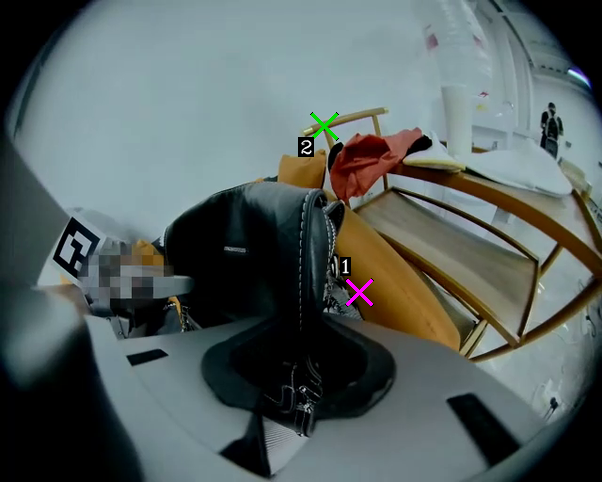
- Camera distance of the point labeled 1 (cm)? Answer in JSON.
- {"result_cm": 22}
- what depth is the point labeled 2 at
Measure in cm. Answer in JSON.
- {"result_cm": 36}
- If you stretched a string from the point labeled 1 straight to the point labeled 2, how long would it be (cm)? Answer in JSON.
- {"result_cm": 46}
